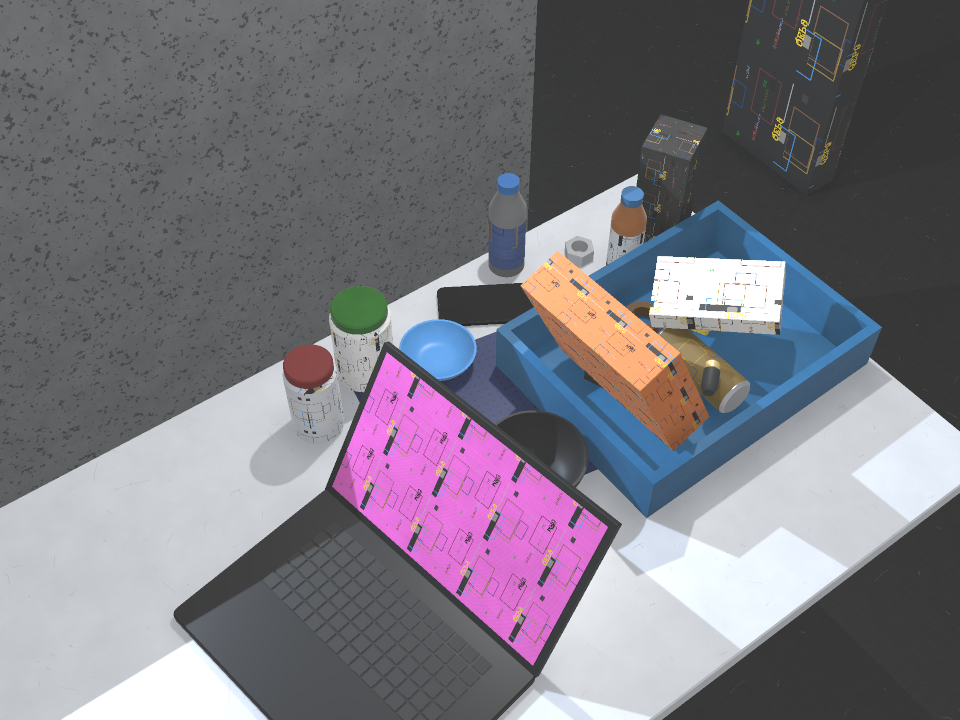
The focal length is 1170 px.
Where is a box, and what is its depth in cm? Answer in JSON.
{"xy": [617, 350], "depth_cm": 132.9}
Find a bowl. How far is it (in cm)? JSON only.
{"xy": [440, 347], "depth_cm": 158.6}
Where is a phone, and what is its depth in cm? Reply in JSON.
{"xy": [482, 303], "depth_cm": 163.1}
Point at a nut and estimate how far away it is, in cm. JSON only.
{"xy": [580, 246], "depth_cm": 170.2}
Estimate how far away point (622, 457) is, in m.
1.40
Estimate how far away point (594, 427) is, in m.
1.42
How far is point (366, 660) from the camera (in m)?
1.29
